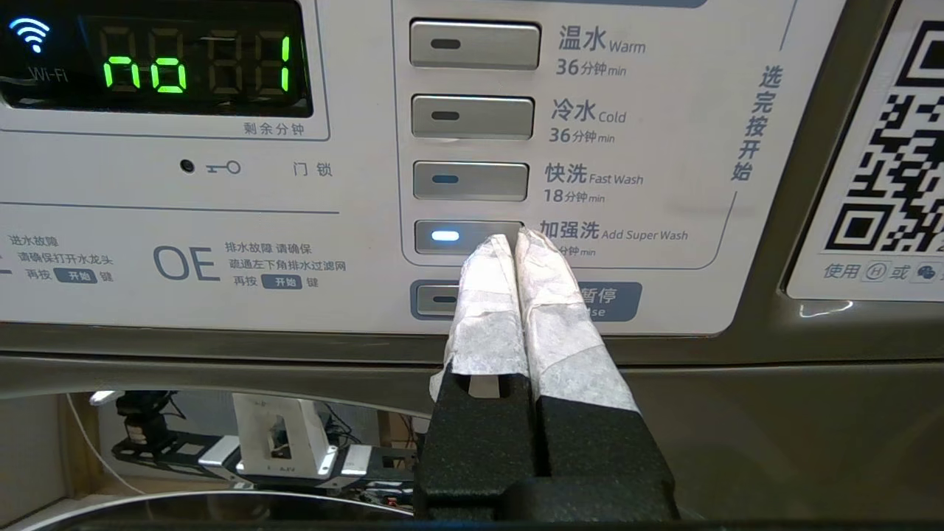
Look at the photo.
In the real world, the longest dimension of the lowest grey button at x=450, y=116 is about 1 inch.
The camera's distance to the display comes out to 4 inches.
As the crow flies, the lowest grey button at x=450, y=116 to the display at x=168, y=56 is 3 inches.
